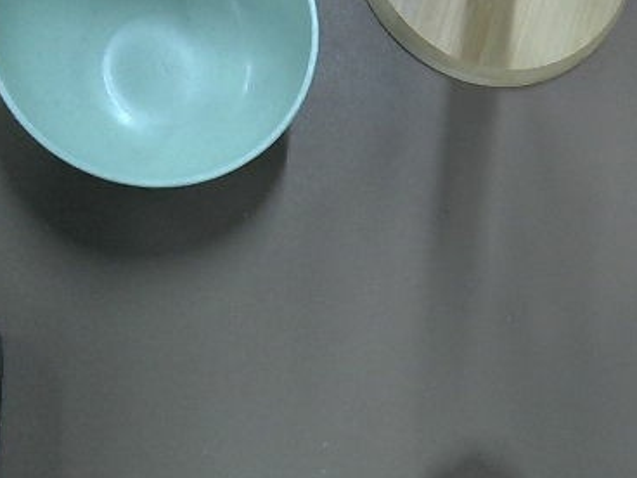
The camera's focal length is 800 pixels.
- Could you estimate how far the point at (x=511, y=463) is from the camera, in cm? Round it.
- 38 cm
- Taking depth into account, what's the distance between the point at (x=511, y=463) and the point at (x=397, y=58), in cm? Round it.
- 21 cm
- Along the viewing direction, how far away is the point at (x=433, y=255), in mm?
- 394 mm
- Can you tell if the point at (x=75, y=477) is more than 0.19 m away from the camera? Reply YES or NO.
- YES
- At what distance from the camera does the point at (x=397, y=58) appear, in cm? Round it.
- 41 cm
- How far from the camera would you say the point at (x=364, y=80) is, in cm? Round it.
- 40 cm
